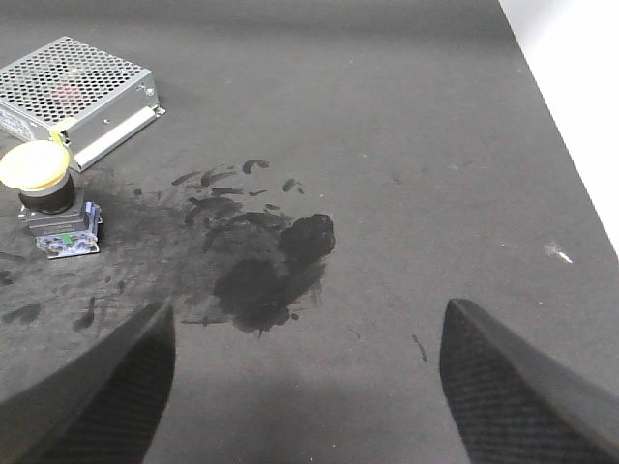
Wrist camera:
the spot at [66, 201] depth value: 30 centimeters
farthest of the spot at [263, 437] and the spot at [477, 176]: the spot at [477, 176]
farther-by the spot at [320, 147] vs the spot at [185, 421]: 15 centimeters
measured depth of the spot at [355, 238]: 35 centimeters
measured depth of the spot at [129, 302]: 31 centimeters
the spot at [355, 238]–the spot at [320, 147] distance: 10 centimeters
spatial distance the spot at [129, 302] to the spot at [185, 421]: 9 centimeters
